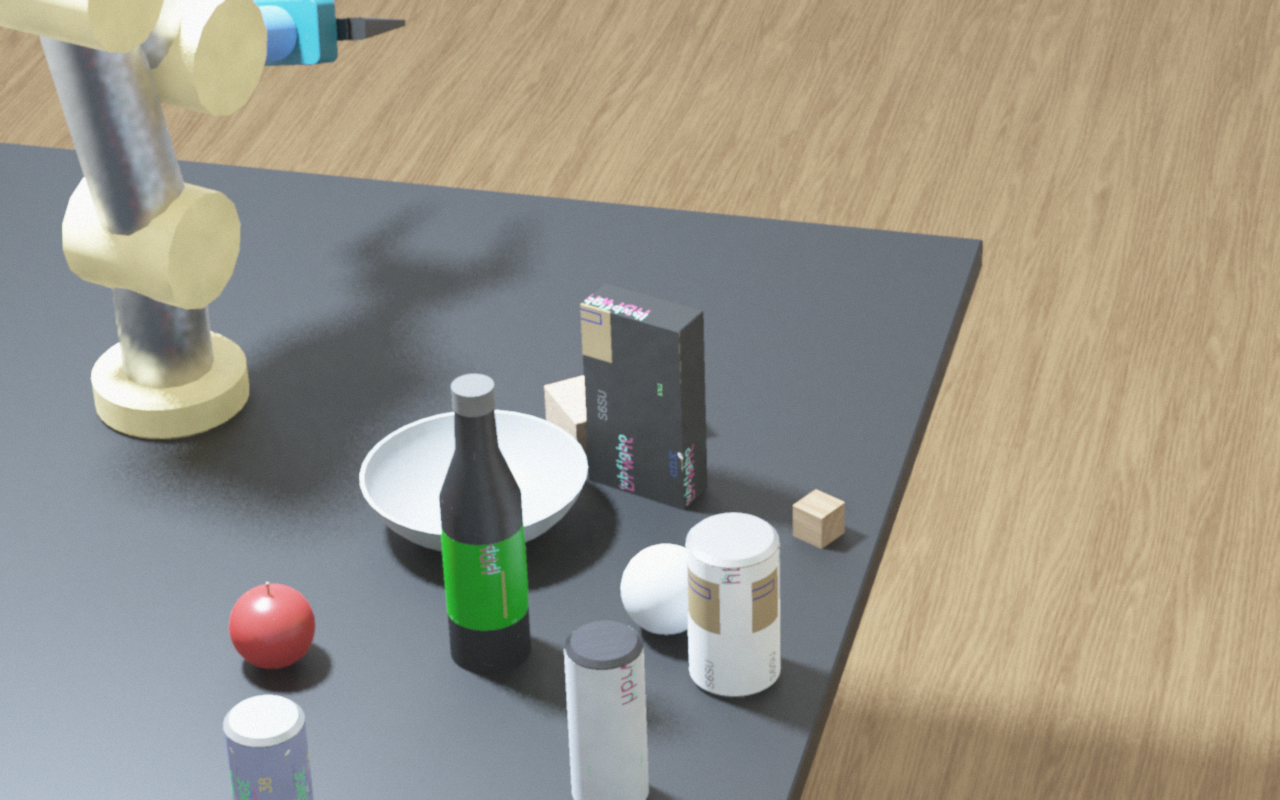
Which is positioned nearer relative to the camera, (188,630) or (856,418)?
(188,630)

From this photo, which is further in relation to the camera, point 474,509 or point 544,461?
point 544,461

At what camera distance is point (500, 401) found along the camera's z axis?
262.6cm

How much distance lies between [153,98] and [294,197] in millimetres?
491

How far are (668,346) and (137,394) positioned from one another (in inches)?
18.59

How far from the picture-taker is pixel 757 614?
223.5 cm

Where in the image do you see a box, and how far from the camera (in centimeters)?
(645,395), 244.3 centimeters

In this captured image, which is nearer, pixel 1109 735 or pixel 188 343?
pixel 188 343

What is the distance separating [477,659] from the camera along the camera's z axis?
2301mm

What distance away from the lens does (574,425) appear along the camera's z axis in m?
2.524

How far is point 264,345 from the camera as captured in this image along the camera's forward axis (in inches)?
106.88

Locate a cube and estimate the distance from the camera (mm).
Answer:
(818,519), 2418 mm

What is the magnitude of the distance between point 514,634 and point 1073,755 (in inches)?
46.87

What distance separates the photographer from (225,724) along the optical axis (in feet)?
6.732

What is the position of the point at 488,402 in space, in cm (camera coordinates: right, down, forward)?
(-10.6, 0.2, 220.5)

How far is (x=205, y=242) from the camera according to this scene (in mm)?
2535

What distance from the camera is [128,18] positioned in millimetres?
2374

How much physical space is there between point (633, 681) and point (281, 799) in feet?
0.809

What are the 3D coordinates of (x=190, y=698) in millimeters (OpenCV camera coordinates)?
(-328, 218, 2293)
